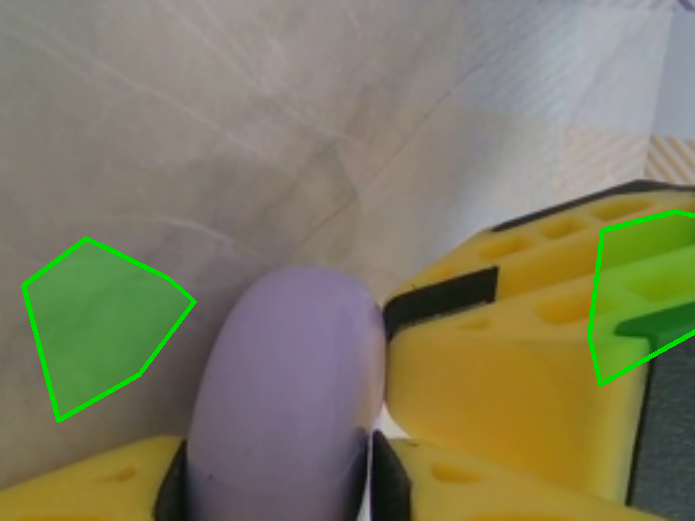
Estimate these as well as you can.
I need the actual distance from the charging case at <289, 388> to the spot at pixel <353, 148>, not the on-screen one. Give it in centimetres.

5.4 centimeters

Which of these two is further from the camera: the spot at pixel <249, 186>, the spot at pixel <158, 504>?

the spot at pixel <249, 186>

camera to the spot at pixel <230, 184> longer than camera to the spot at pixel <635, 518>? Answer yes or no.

yes

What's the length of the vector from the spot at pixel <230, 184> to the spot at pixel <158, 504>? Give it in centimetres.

4.4 centimeters

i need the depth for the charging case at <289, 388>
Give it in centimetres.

8.6 centimeters

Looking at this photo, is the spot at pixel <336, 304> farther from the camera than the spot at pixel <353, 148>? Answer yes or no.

no

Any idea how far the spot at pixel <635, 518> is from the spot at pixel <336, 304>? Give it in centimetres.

4.2 centimeters

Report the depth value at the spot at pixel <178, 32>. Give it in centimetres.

8.0 centimeters

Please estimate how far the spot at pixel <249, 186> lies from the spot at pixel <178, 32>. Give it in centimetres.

2.7 centimeters

